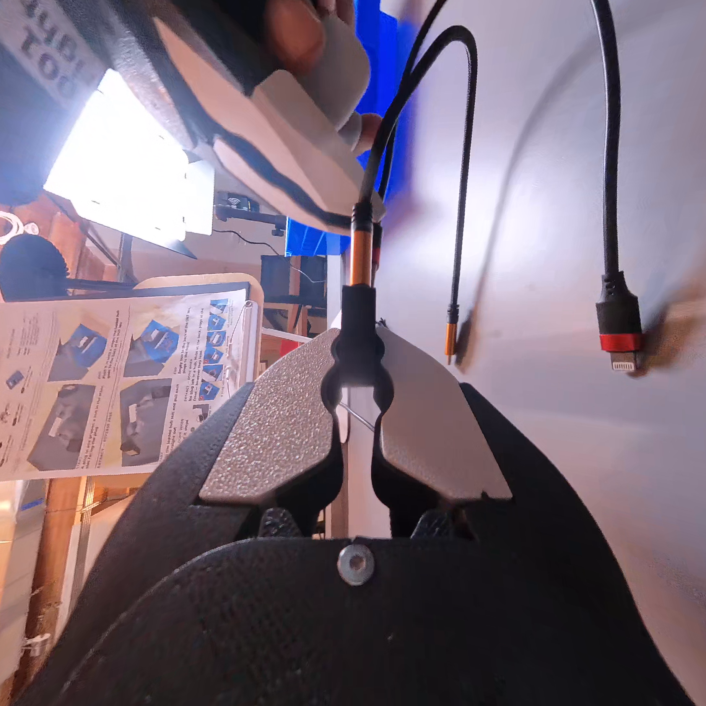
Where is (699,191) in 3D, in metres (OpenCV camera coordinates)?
(0.100, -0.047, 0.088)

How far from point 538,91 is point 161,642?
22.6 cm

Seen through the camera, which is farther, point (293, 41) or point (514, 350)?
point (514, 350)

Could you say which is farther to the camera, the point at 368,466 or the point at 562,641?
the point at 368,466

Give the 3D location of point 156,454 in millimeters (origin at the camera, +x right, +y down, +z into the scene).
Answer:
(-278, 144, 441)

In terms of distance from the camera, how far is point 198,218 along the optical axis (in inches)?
28.52

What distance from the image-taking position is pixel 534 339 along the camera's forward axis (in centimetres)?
14.2

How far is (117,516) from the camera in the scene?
416.6 centimetres

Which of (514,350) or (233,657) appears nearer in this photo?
(233,657)

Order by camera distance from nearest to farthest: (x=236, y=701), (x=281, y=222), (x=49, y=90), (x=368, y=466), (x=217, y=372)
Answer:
(x=236, y=701) → (x=49, y=90) → (x=368, y=466) → (x=217, y=372) → (x=281, y=222)

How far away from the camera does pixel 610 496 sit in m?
0.107

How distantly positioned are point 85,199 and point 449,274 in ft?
2.152

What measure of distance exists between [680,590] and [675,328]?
7.6 cm

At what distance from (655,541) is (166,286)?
633mm

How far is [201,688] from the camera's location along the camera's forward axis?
3.8cm

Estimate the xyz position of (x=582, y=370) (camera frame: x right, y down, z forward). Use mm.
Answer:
(90, 7, 119)

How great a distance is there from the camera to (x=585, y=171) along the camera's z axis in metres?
0.121

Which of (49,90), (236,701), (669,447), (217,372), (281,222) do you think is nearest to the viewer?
(236,701)

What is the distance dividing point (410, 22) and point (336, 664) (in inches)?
17.81

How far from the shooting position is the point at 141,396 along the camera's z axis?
1.551ft

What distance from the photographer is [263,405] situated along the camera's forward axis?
0.087 meters

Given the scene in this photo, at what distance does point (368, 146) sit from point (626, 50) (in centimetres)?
10.1

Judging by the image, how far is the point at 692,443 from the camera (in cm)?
8.6
